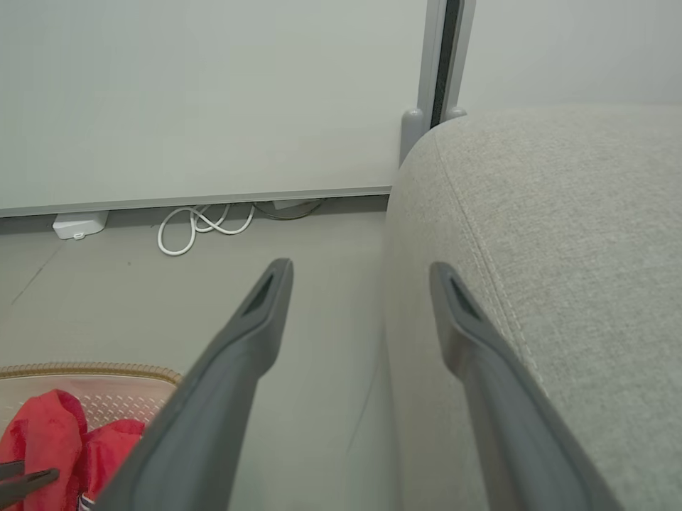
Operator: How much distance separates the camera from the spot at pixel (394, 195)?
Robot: That's 14.8 inches.
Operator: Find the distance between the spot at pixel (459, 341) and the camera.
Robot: 3.0 inches, roughly.
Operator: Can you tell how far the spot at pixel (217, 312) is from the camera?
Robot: 23.8 inches or so.
